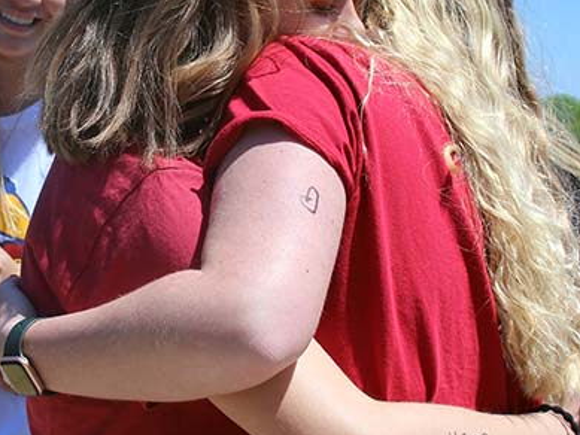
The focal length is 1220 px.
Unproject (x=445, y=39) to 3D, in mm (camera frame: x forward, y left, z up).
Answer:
(1485, -184, 212)

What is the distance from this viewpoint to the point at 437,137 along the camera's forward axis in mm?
1330

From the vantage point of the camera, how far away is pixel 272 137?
3.99 ft

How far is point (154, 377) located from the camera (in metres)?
1.19

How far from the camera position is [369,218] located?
127 centimetres

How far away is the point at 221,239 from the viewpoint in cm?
117

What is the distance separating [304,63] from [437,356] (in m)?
0.34

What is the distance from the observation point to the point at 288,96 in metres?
1.24

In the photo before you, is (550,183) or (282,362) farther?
(550,183)

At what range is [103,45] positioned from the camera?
4.55 ft

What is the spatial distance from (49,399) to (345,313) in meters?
0.35

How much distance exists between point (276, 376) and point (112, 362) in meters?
0.17

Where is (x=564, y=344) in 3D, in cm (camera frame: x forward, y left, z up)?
(145, -32, -15)

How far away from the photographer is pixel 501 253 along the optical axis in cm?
137

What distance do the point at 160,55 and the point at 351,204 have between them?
0.27 meters

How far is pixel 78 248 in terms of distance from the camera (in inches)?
52.4

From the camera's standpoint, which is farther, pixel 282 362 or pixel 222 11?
pixel 222 11

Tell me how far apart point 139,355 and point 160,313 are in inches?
2.0

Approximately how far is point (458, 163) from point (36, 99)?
1408 millimetres

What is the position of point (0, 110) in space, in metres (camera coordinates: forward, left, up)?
(2.59, 0.62, 0.23)

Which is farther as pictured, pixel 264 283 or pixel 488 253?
pixel 488 253
